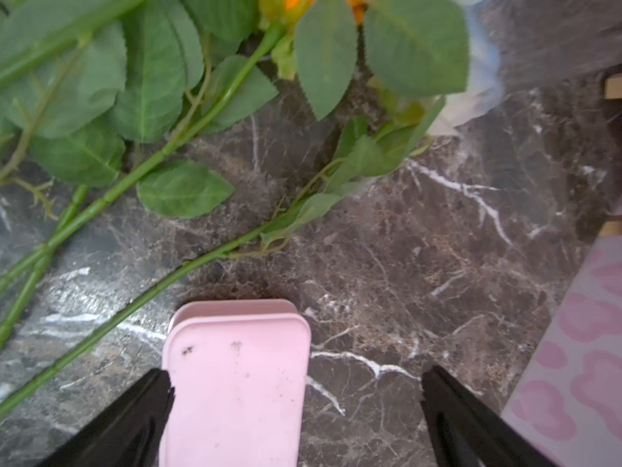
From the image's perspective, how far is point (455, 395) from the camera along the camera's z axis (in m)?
0.080

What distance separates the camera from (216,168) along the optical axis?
16.1 cm

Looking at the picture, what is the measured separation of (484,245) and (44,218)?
339 mm

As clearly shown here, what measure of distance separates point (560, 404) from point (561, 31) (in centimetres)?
42.2

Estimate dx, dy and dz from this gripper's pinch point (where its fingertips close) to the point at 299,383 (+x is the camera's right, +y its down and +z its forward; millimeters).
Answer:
(-2, 45, 84)

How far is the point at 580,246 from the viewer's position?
0.326 metres

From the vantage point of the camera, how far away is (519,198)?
0.272 meters

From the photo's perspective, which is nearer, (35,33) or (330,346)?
(35,33)

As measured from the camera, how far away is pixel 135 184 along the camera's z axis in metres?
0.146

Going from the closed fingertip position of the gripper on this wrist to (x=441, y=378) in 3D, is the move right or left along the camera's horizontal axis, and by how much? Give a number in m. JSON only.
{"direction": "right", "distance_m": 0.048}

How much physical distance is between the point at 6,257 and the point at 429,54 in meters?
0.244

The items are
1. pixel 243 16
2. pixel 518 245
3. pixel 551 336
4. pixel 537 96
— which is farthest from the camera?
pixel 551 336

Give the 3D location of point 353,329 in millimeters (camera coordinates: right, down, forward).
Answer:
(35, 76, 223)

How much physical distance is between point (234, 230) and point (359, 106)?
0.121 metres

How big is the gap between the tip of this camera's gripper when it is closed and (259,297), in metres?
0.097

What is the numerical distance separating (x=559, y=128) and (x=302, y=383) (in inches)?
13.03

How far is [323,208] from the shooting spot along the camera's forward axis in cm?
16.5

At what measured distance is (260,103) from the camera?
6.48 inches

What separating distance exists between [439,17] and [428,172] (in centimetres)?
11.1

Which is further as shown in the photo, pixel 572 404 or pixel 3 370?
pixel 572 404

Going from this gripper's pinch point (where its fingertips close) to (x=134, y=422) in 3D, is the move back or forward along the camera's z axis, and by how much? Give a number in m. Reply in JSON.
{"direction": "back", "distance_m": 0.024}

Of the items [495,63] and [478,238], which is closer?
[495,63]

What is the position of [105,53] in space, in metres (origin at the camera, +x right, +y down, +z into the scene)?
(-0.087, -0.071, 0.104)

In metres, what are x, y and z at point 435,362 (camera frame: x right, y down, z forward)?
(0.121, 0.119, 0.267)

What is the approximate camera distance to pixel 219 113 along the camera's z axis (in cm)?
15.4

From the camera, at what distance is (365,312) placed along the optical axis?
0.737 ft

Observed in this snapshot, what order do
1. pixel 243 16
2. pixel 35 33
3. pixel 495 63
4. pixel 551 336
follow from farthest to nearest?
pixel 551 336, pixel 495 63, pixel 243 16, pixel 35 33
